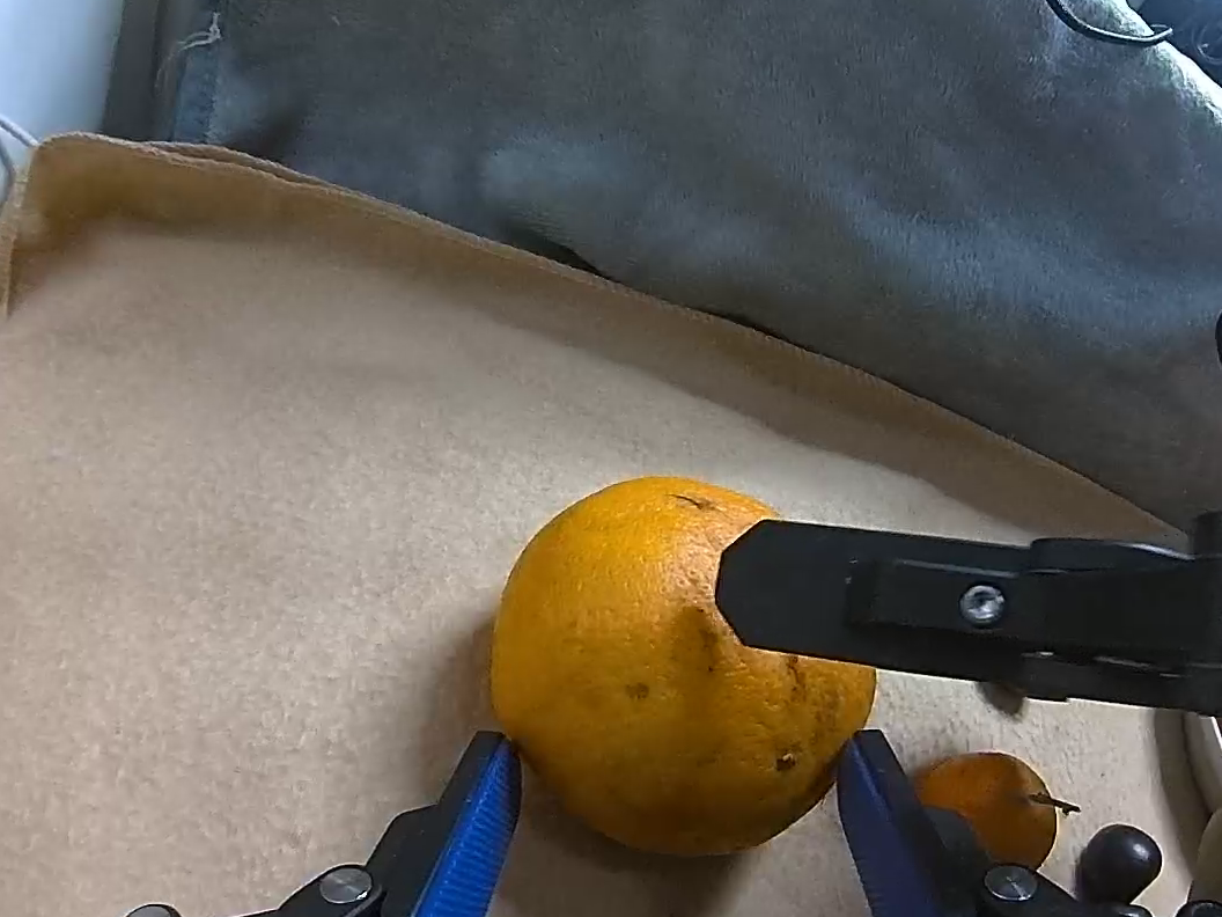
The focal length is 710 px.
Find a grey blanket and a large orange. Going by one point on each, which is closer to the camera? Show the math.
Grey blanket: pixel (744, 56), depth ~ 16.1 cm
Large orange: pixel (674, 735), depth ~ 10.5 cm
Compare the depths: 10.5 < 16.1
Answer: large orange
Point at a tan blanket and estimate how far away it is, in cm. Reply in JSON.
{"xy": [133, 604], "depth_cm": 11.1}
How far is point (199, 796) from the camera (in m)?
0.100
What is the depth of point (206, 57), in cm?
13.8
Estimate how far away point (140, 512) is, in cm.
12.1
